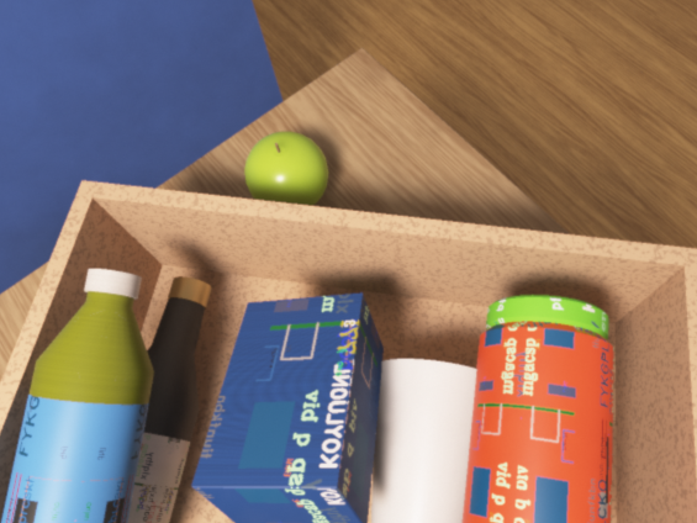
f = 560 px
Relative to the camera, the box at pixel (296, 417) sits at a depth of 29.0 cm.
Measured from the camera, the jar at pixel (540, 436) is 27.4 cm away.
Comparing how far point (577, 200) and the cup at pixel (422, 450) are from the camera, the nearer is the cup at pixel (422, 450).
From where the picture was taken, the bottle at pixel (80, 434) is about 29.5 cm away.
